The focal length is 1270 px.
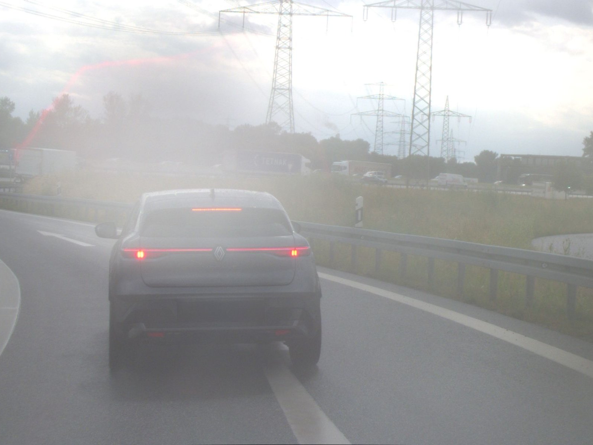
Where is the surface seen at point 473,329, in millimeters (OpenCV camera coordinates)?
(1980, 1182, 14211)

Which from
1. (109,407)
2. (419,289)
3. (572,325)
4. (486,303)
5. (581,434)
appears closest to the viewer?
(581,434)

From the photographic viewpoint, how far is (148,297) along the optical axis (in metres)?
9.45

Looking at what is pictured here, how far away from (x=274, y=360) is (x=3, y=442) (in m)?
2.42

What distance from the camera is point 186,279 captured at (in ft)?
31.3

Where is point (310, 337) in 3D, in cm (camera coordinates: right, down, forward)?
(11, 86, 963)

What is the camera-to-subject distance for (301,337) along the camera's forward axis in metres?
9.63

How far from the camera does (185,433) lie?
25.9 feet

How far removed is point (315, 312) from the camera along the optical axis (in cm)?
963

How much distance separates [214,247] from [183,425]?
1.34 meters

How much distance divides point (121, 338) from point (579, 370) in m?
3.83

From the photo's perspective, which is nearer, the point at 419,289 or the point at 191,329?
the point at 191,329

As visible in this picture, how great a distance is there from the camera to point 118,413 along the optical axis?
9259mm

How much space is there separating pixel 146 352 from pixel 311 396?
127 cm

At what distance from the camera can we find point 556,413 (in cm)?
859

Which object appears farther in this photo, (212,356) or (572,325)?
(572,325)

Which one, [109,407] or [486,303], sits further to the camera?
[486,303]

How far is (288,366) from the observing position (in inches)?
378

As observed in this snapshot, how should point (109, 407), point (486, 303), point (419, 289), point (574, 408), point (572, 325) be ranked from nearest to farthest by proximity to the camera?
point (574, 408) → point (109, 407) → point (572, 325) → point (486, 303) → point (419, 289)

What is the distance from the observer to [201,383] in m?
9.47

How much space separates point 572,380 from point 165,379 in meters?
3.27

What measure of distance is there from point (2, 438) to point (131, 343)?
1.70 m

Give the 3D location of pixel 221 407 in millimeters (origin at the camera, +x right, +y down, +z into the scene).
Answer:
(-561, 1365, 9452)
